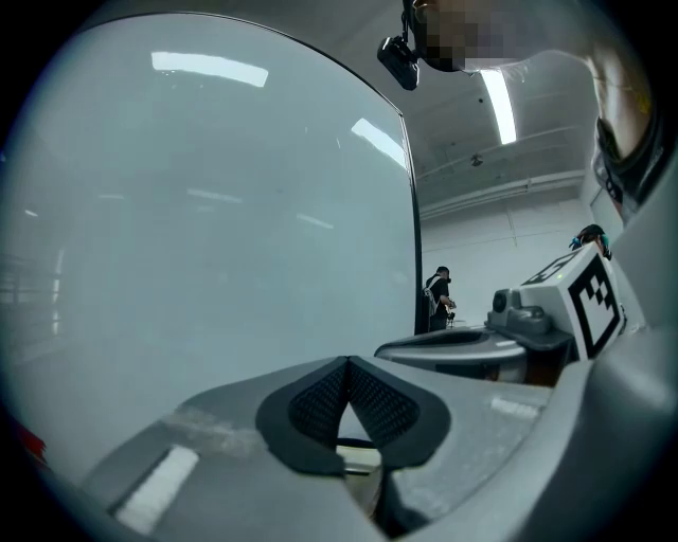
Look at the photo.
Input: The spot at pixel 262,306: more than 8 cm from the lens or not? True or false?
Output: True.
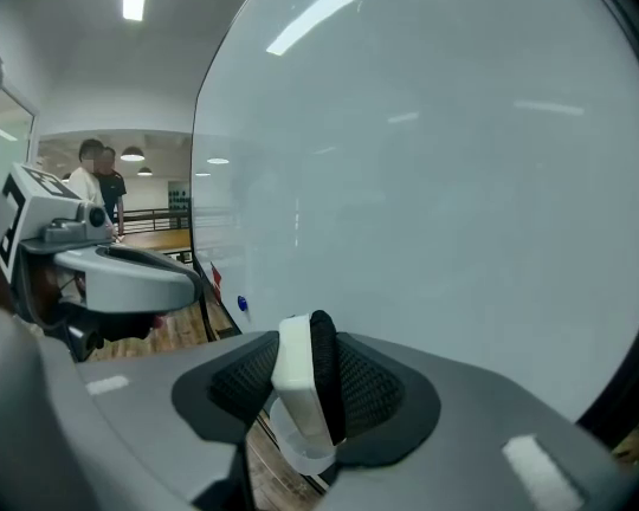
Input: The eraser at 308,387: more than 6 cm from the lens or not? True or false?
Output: True.
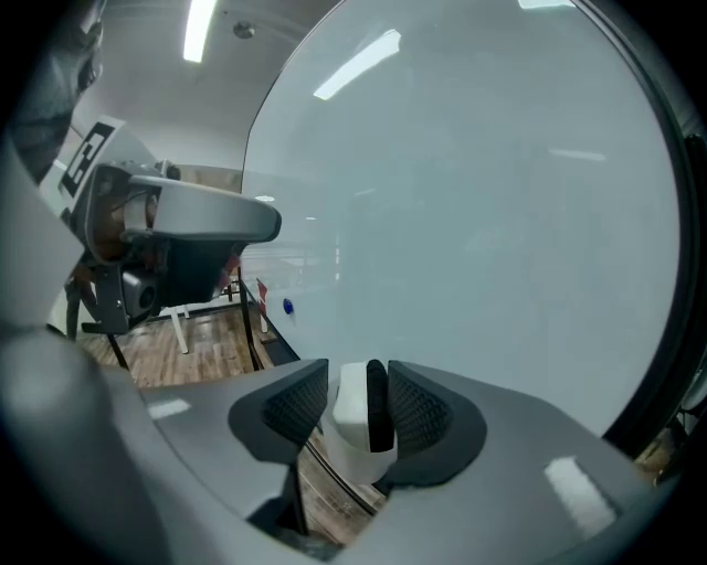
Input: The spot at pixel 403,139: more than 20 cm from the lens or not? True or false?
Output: False.
